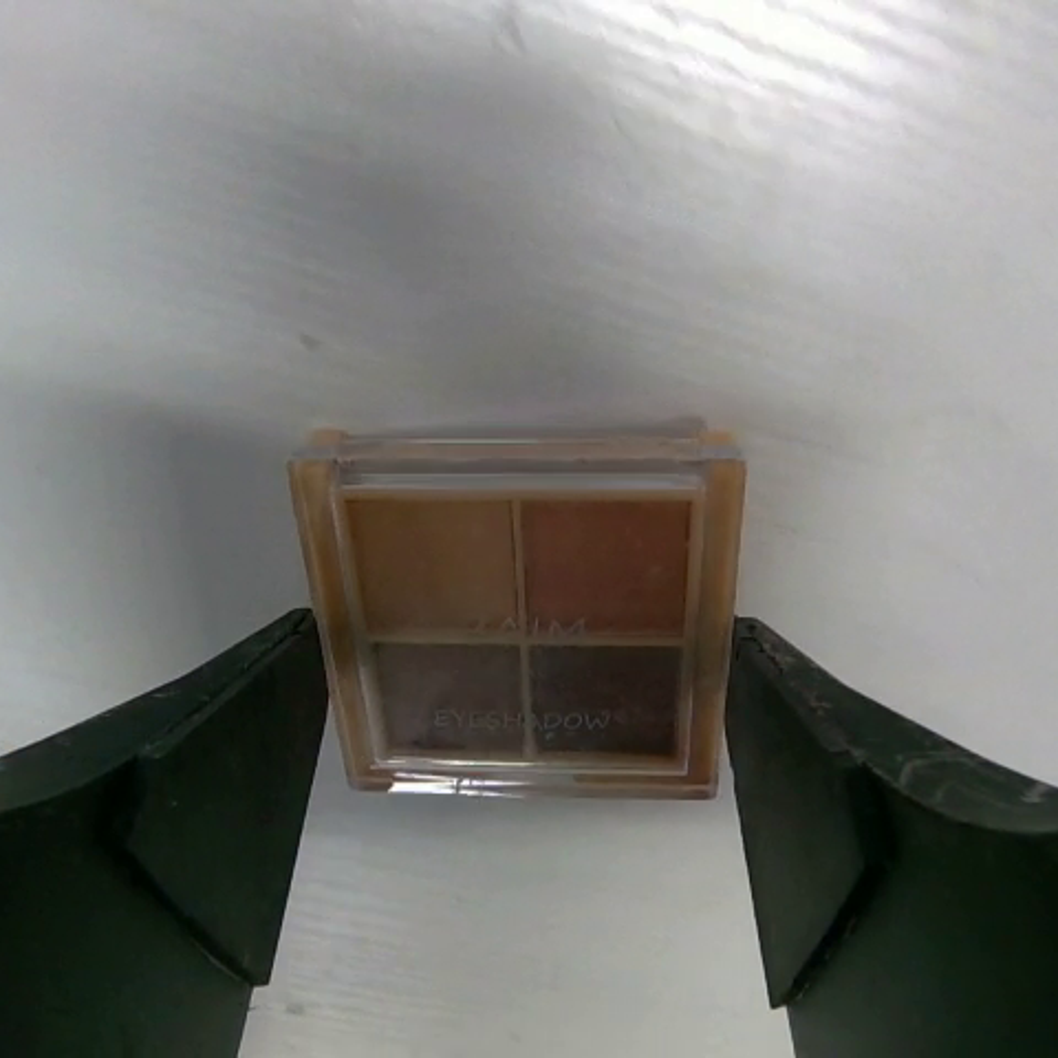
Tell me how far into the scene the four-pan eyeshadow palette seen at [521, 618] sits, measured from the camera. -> About 0.133 m from the camera.
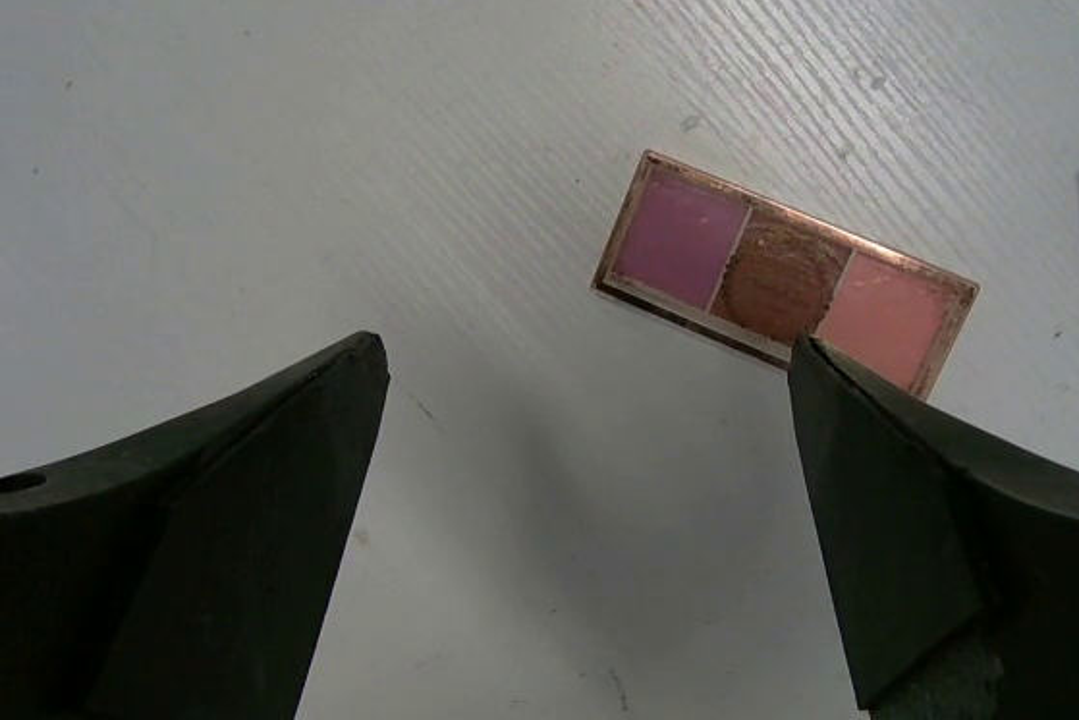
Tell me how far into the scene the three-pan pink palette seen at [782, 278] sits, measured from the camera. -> About 0.229 m from the camera.
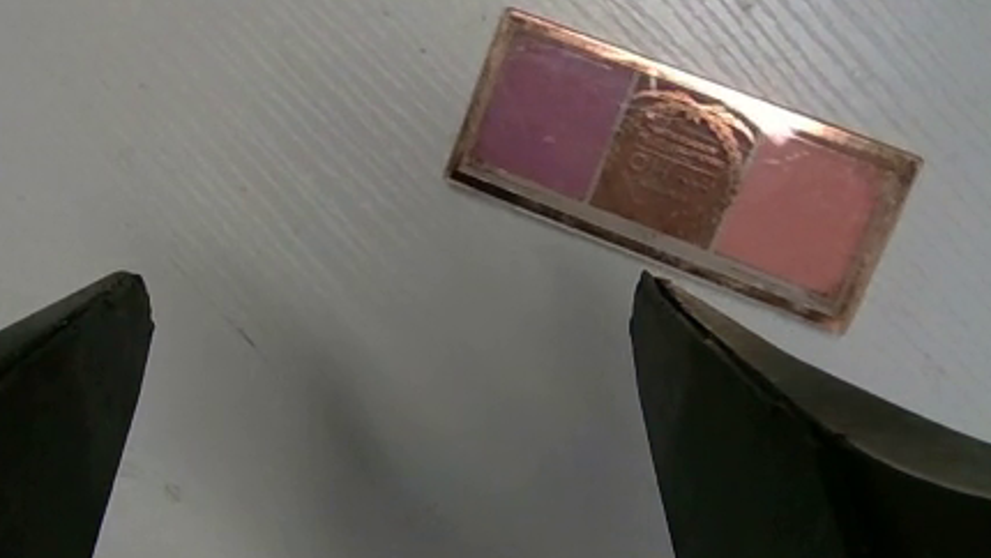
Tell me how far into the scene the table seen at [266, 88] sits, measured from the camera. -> About 0.245 m from the camera.
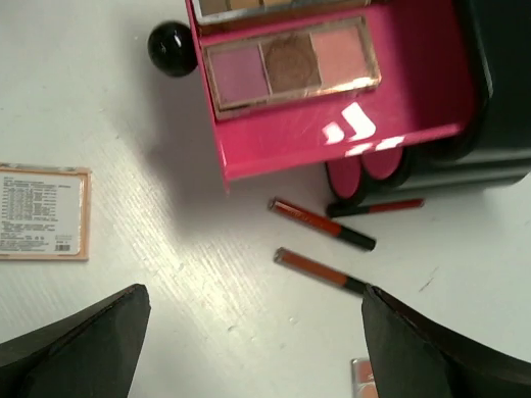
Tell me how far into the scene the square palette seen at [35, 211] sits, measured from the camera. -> About 0.293 m from the camera.
